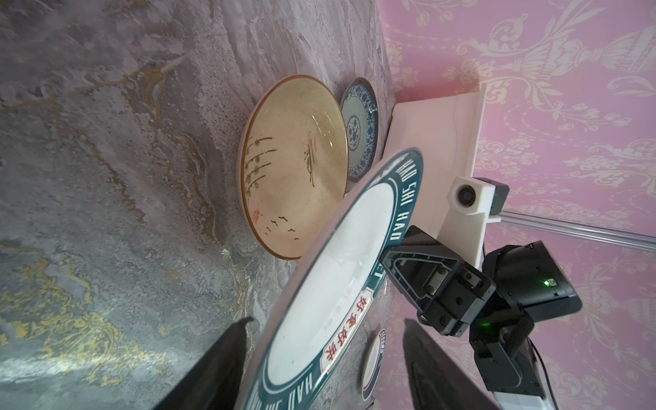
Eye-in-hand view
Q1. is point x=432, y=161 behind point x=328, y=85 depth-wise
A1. Yep.

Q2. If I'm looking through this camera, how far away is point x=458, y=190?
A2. 23.9 centimetres.

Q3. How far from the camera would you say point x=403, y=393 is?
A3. 80.3 centimetres.

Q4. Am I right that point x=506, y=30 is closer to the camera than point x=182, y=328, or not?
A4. Nope.

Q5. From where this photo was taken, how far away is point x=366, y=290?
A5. 20.7 centimetres.

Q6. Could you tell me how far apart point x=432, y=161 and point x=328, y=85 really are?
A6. 26.1 centimetres.

